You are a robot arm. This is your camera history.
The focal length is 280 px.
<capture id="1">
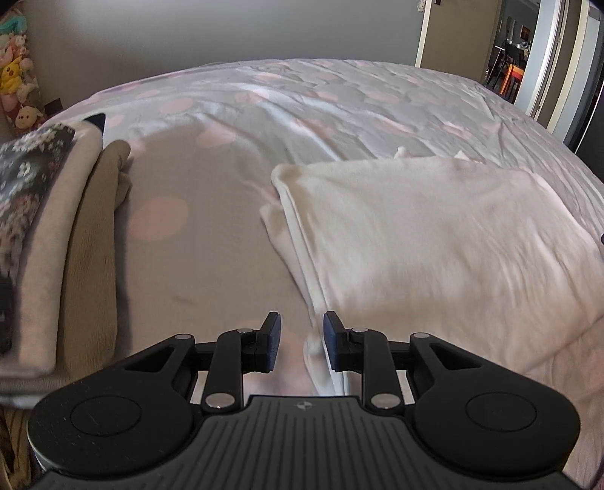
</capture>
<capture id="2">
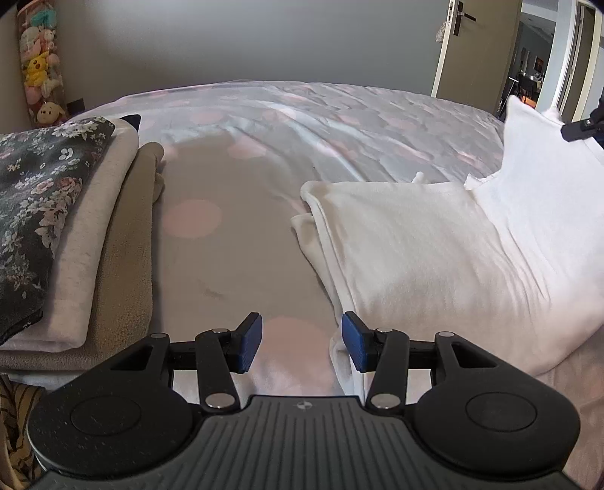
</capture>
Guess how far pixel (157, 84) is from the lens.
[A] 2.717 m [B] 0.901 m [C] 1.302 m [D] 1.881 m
C

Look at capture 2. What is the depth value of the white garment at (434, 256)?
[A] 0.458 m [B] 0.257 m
B

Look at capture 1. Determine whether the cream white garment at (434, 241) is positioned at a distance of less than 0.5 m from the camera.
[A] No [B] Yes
B

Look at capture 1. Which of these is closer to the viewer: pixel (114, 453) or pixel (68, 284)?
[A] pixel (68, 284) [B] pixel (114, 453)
B

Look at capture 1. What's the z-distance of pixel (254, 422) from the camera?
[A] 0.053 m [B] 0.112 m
A

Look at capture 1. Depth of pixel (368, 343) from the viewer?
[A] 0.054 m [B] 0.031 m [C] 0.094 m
C

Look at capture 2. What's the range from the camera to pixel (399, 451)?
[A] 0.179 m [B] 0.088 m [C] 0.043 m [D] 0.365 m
C

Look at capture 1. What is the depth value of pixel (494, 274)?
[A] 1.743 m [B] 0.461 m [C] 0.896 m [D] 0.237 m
D

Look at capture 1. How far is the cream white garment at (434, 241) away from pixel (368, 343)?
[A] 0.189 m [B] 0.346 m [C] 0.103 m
A

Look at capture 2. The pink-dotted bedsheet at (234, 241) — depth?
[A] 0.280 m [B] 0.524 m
A

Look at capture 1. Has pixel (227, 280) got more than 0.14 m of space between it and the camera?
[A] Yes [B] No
A

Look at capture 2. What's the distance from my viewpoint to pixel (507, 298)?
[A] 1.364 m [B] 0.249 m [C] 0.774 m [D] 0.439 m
B

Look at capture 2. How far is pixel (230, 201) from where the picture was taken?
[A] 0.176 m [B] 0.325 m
B

